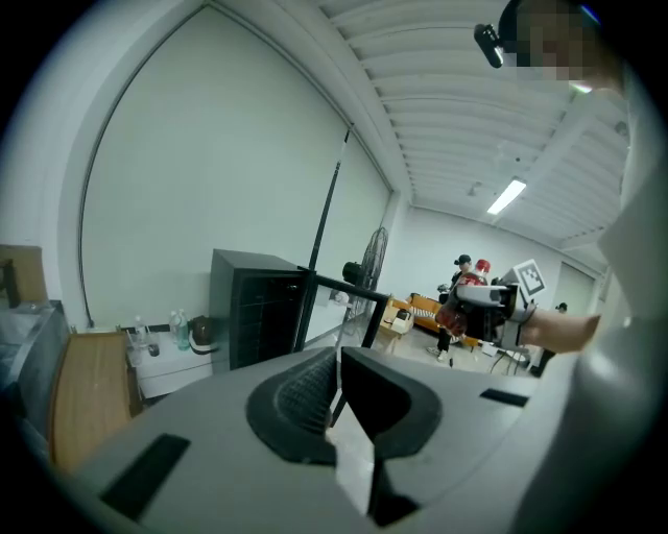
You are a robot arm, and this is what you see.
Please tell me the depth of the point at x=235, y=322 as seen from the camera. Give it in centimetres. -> 53.0 centimetres.
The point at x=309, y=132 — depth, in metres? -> 1.126 metres.
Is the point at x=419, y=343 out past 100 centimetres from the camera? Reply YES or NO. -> YES.
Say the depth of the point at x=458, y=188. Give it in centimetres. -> 235.6 centimetres.
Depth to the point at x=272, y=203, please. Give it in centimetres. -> 111.5 centimetres.
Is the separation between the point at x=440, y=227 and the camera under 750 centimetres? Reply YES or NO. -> YES.
